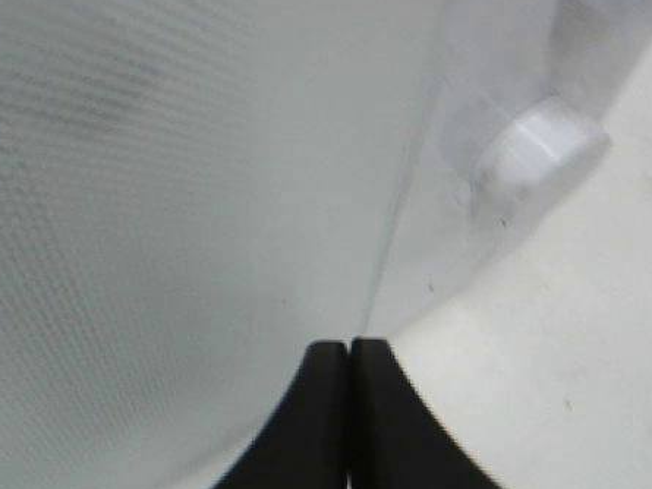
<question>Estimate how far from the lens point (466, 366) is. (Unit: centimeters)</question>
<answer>28.6 centimeters</answer>
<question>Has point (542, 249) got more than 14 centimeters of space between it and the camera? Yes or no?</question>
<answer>yes</answer>
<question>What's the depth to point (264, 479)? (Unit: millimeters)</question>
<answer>79 millimeters</answer>
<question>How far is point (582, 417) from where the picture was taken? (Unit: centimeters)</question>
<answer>27.3 centimeters</answer>
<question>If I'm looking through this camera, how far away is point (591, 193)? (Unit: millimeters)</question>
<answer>329 millimeters</answer>
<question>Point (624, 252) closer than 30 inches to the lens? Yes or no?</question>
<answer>yes</answer>
